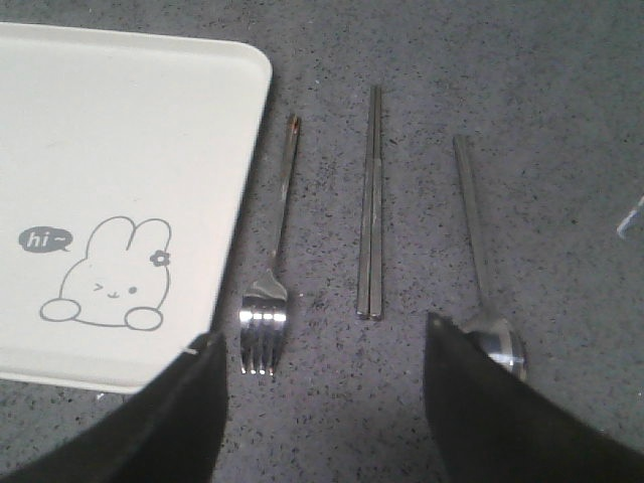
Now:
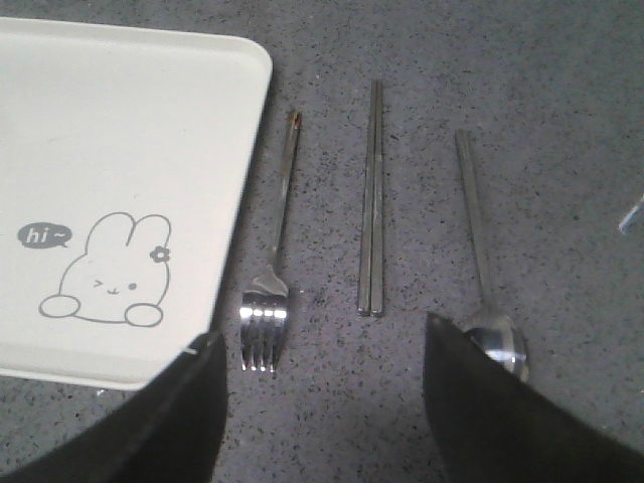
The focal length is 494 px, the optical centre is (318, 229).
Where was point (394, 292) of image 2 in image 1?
[393, 295]
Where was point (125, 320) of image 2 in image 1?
[125, 324]
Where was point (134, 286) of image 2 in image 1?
[134, 289]
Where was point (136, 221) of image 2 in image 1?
[136, 226]
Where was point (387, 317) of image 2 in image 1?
[386, 320]
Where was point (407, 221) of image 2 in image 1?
[405, 225]
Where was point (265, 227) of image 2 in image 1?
[264, 231]
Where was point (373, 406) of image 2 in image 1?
[372, 409]
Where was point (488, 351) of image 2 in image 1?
[487, 353]
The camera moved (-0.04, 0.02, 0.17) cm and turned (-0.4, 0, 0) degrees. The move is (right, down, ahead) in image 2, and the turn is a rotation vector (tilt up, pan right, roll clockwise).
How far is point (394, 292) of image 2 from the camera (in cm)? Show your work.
Same point in image 1: (393, 295)
Lens distortion: small
With the camera's turn undone = (393, 295) rotated by (0.4, 0, 0) degrees = (393, 291)
Parallax in x = 393 − 394 = -1 px, too small to triangulate
Depth by eye ≈ 27.8 cm
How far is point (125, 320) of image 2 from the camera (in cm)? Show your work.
Same point in image 1: (125, 324)
Lens distortion: small
With the camera's turn undone = (125, 324) rotated by (0.4, 0, 0) degrees = (125, 320)
Parallax in x = 125 − 125 = 0 px, too small to triangulate
Depth by eye ≈ 26.8 cm
